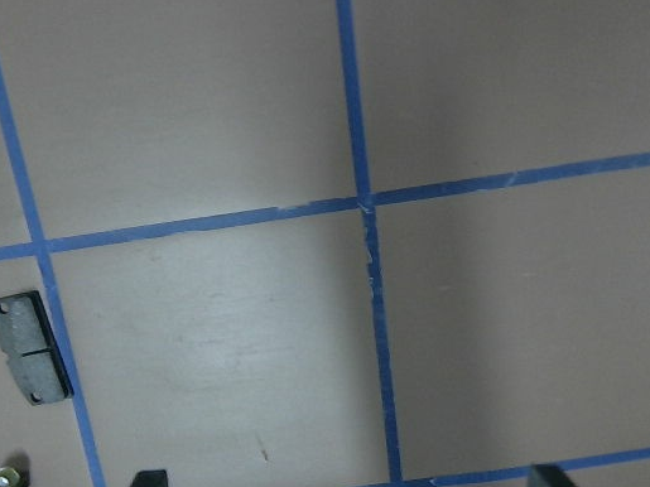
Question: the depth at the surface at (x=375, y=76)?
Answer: About 40.7 centimetres

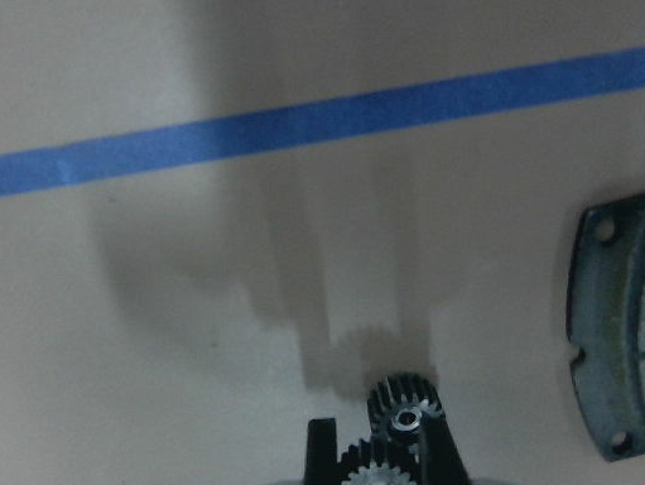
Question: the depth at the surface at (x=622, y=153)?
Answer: About 15.0 centimetres

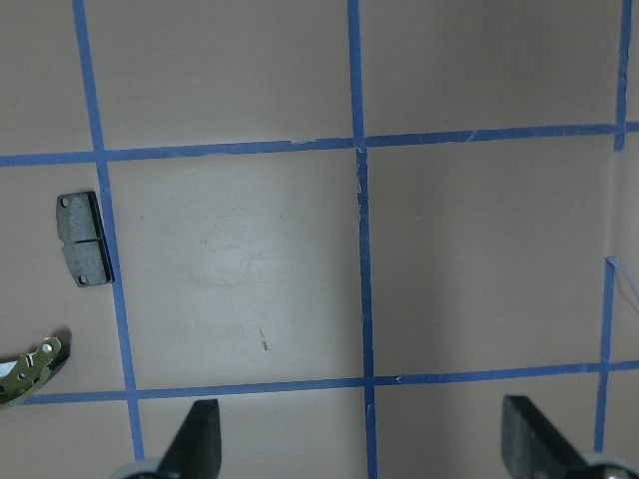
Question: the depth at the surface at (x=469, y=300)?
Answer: About 45.8 centimetres

